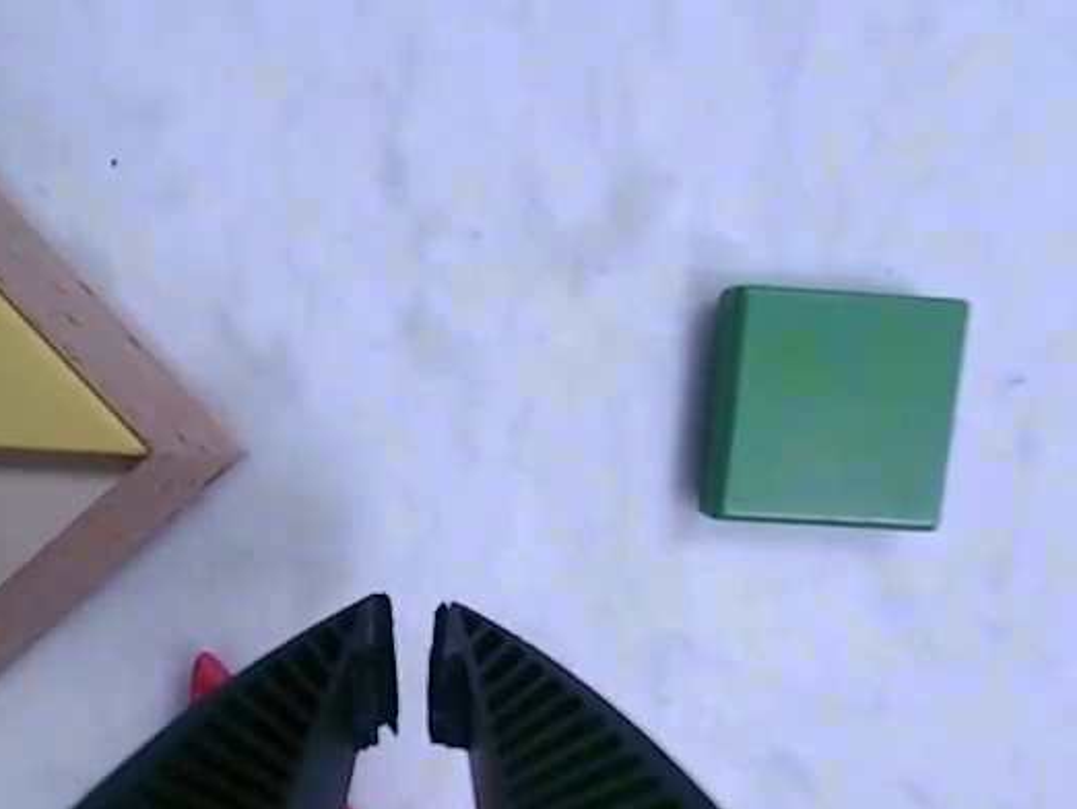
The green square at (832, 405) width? It measures about 36 millimetres.
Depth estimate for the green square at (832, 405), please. Roughly 138 millimetres.
